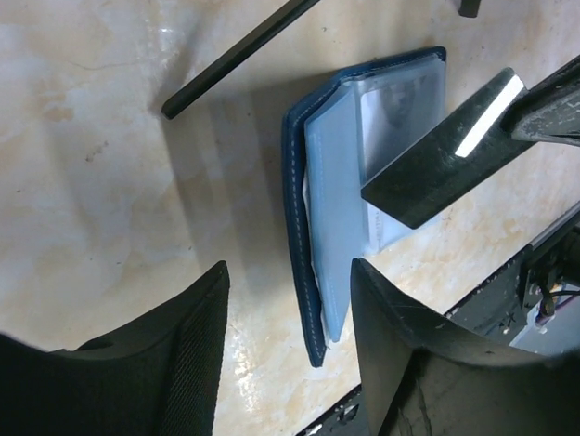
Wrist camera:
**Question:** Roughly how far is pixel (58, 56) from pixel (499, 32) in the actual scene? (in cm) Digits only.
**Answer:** 26

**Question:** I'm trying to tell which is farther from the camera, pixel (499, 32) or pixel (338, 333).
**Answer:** pixel (499, 32)

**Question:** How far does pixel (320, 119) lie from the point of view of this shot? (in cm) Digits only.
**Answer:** 14

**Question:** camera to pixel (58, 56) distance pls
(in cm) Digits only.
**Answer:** 12

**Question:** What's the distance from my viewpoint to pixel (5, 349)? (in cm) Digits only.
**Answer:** 4

